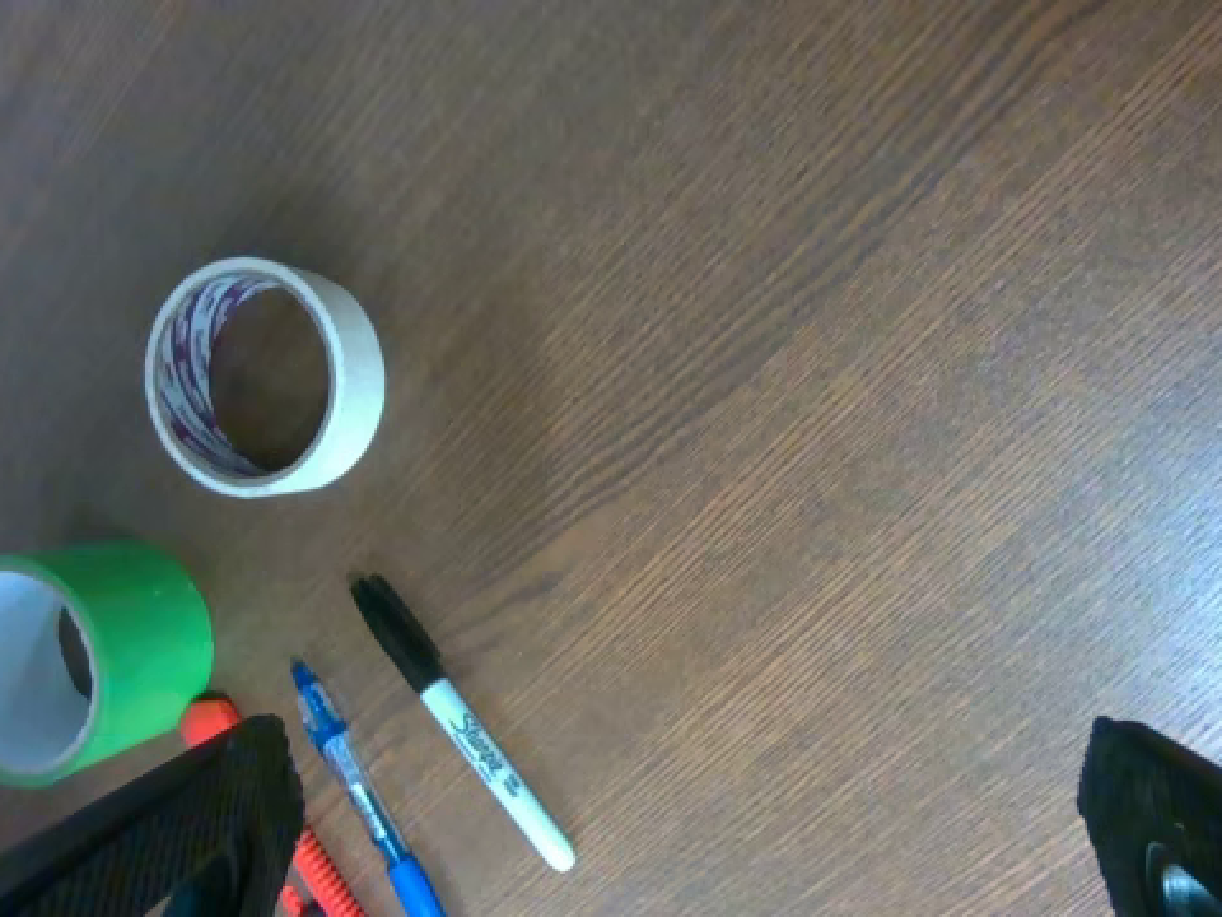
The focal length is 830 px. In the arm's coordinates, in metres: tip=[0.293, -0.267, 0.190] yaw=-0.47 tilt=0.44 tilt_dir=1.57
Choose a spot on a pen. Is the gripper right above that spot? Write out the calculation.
Pen: at (403, 638)
Going straight down, the gripper lands at: (821, 535)
Error right in the picture ≈ -0.160 m
Error up in the picture ≈ -0.044 m
Picture right, in the arm's axes = (cos(yaw), sin(yaw)) = (cos(-0.47), sin(-0.47)) = (0.892, -0.453)
Picture up, in the arm's axes = (-sin(yaw), cos(yaw)) = (0.453, 0.892)
Move = error right × picture right + error up × picture up = -0.160 × (0.892, -0.453) + (-0.044) × (0.453, 0.892) = (-0.163, 0.033) m
Goal = tip + move = (0.293, -0.267) + (-0.163, 0.033) = (0.130, -0.234) m
Distance to move = √((-0.163)² + 0.033²) = 0.166 m
Lined up (within 0.02 m)? 0.166 ≥ 0.02, so no
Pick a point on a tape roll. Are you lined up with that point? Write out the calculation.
Tape roll: at (204, 301)
Going straight down, the gripper lands at: (821, 535)
Error right in the picture ≈ -0.238 m
Error up in the picture ≈ 0.087 m
Picture right, in the arm's axes = (cos(yaw), sin(yaw)) = (cos(-0.47), sin(-0.47)) = (0.892, -0.453)
Picture up, in the arm's axes = (-sin(yaw), cos(yaw)) = (0.453, 0.892)
Move = error right × picture right + error up × picture up = -0.238 × (0.892, -0.453) + 0.087 × (0.453, 0.892) = (-0.173, 0.185) m
Goal = tip + move = (0.293, -0.267) + (-0.173, 0.185) = (0.120, -0.082) m
Distance to move = √((-0.173)² + 0.185²) = 0.253 m
Lined up (within 0.02 m)? 0.253 ≥ 0.02, so no
